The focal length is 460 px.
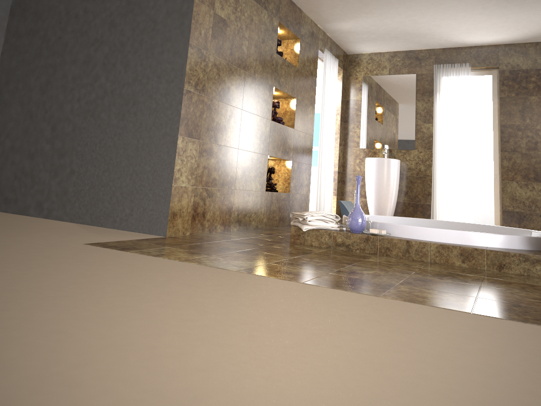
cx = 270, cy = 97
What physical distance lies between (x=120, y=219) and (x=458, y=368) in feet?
9.23

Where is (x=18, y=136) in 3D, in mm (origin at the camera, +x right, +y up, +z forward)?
(-2299, -353, 4160)

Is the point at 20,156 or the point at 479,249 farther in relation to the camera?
the point at 20,156

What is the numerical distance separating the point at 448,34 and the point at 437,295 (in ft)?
14.9

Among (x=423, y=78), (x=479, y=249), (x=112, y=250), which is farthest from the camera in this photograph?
(x=423, y=78)

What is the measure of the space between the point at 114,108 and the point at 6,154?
133cm

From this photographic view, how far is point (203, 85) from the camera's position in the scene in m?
3.63

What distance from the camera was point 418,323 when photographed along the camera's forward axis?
57.8 inches

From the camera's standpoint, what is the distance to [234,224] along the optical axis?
4001 millimetres

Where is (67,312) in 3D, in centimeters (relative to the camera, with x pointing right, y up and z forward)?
(-57, -60, 128)

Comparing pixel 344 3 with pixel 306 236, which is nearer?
pixel 306 236

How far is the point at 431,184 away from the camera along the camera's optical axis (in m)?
6.07

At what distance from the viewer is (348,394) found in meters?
0.90

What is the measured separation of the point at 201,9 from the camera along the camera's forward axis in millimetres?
3619

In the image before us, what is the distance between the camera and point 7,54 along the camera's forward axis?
450cm

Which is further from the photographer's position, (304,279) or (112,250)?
(112,250)

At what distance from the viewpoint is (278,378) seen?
948 millimetres

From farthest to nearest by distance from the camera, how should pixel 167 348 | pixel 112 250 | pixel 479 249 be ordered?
pixel 479 249
pixel 112 250
pixel 167 348

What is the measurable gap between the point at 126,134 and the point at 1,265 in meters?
1.77

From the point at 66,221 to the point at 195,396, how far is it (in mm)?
3223

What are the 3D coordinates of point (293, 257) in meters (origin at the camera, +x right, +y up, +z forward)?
(0.14, -0.94, 2.69)

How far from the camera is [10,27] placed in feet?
15.0

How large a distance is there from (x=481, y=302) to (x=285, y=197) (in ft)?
10.4
